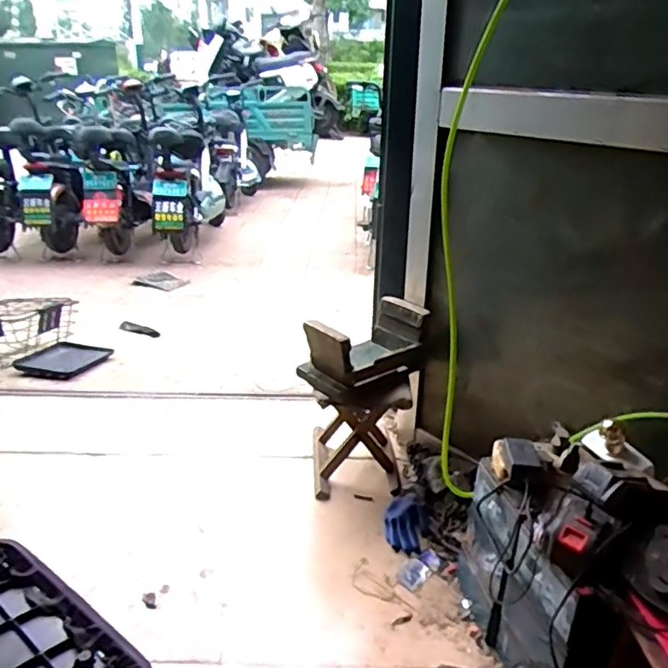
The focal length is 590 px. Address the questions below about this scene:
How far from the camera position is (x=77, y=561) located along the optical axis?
1250mm

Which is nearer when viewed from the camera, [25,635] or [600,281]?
[25,635]

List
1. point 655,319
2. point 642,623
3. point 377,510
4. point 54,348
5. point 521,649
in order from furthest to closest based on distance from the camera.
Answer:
point 54,348
point 377,510
point 655,319
point 521,649
point 642,623

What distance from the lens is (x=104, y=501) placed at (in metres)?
1.494

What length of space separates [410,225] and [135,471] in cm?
97.2

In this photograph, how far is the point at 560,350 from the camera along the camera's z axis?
4.176 feet

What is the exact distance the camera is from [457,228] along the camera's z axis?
126.5cm

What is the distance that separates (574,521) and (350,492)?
0.693 m

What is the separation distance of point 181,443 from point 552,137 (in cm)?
123.0

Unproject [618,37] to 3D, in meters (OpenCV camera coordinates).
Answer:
(0.469, -0.489, 0.970)

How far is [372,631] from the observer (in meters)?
1.098

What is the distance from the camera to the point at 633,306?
1.144 metres

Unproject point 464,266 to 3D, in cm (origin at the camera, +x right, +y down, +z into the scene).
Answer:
(29.4, -15.2, 132.0)

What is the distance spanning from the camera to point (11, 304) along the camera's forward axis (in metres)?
2.262

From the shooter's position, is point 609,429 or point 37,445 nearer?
point 609,429

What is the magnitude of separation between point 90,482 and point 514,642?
3.587 ft

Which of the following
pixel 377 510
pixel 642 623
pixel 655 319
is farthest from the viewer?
pixel 377 510

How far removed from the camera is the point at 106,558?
50.02 inches

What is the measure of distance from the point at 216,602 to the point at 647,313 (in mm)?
1005

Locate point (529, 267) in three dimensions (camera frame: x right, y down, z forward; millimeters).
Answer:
(413, -140, 1241)

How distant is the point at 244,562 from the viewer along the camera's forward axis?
1244 millimetres

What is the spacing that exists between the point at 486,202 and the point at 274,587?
89.3 cm

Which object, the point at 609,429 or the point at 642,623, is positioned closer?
the point at 642,623
